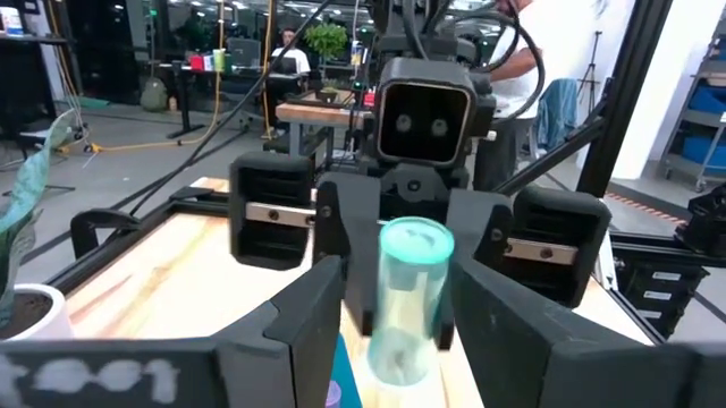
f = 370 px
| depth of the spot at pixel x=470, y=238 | 15 centimetres |
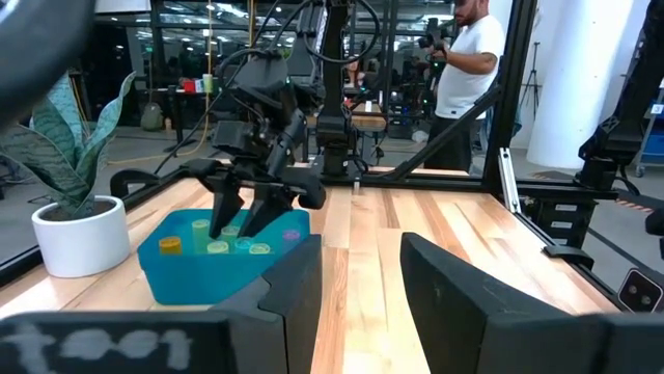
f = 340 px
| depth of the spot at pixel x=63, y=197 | 40 centimetres |
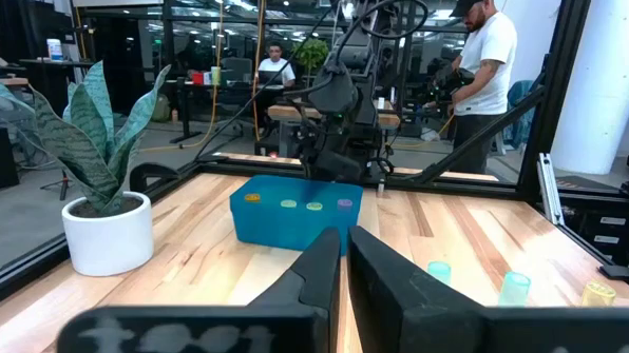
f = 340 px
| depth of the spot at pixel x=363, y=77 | 56 centimetres |
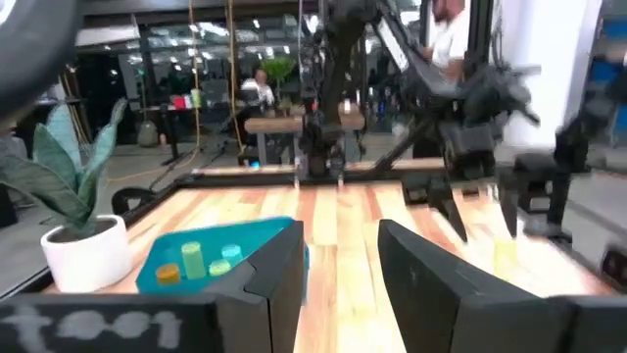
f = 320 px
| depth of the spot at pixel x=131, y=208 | 71 centimetres |
